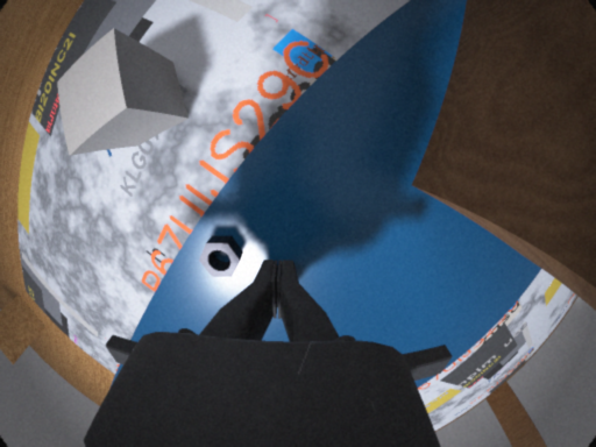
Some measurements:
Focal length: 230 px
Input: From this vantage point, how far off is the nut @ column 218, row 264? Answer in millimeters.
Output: 96 mm.
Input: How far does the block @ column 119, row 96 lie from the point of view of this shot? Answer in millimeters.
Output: 38 mm.
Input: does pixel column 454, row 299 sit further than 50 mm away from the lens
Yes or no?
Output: Yes.
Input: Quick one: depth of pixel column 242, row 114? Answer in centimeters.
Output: 7.9 cm.
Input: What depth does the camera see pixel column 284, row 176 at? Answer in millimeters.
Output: 88 mm.
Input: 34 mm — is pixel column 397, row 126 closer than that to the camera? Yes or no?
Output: No.
